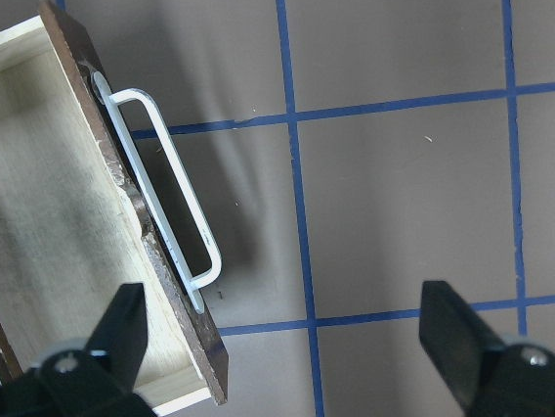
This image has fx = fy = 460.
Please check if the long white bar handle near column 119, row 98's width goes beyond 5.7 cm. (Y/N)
N
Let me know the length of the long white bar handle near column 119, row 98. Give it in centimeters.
Around 16.4 cm long.
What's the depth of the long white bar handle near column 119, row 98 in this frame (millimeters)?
The long white bar handle near column 119, row 98 sits about 347 mm away.
